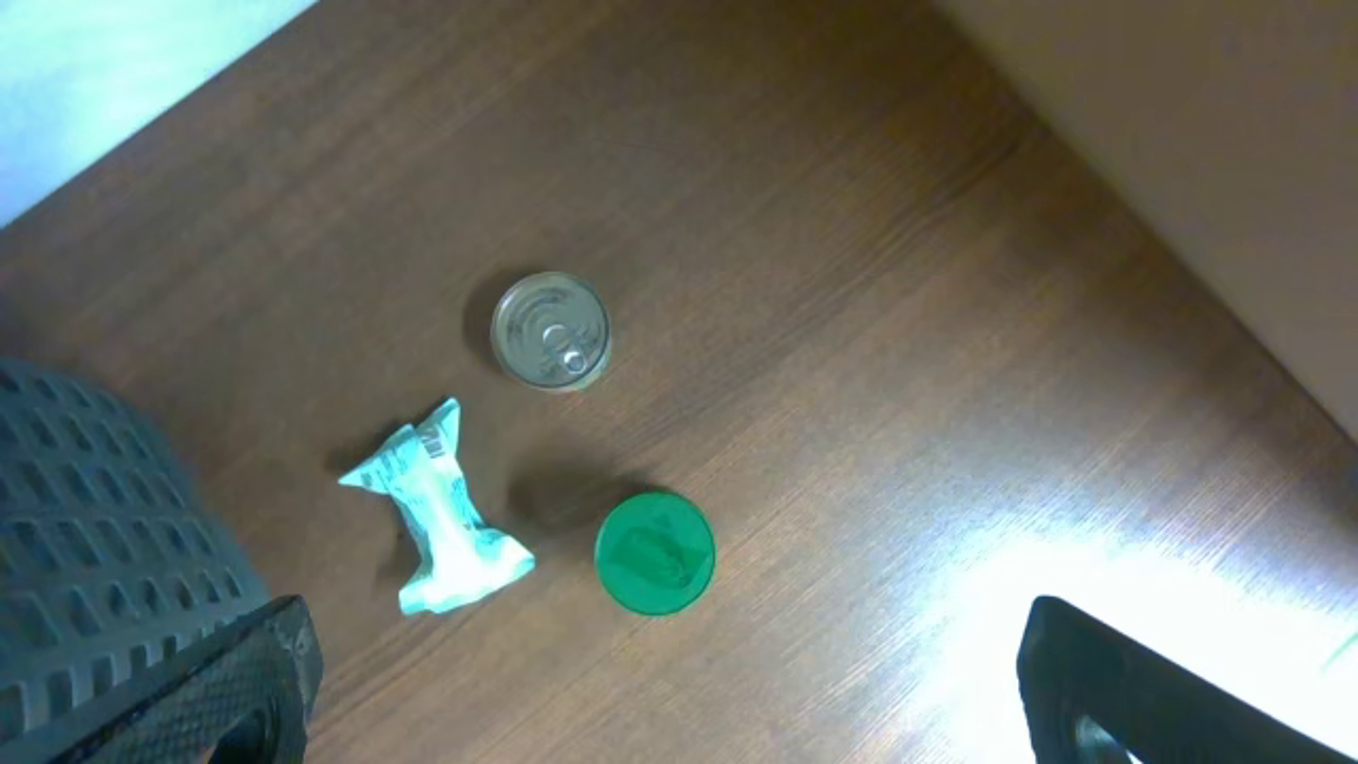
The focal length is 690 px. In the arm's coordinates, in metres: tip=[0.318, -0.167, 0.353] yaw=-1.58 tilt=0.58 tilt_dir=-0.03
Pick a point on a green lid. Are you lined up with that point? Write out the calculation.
Green lid: pixel (658, 544)
Where the gripper would land: (666, 525)
Gap right in the image ≈ -0.005 m
Gap up in the image ≈ -0.010 m
Image right, in the arm's axes = (cos(yaw), sin(yaw)) = (cos(-1.58), sin(-1.58)) = (-0.009, -1.000)
Image up, in the arm's axes = (-sin(yaw), cos(yaw)) = (1.000, -0.009)
Move = gap right · image right + gap up · image up = -0.005 · (-0.009, -1.000) + (-0.010) · (1.000, -0.009) = (-0.010, 0.005) m
Goal = tip + move = (0.318, -0.167) + (-0.010, 0.005) = (0.308, -0.162) m
Length of the move = √((-0.010)² + 0.005²) = 0.011 m
Lined up (within 0.02 m)? 0.011 < 0.02, so yes
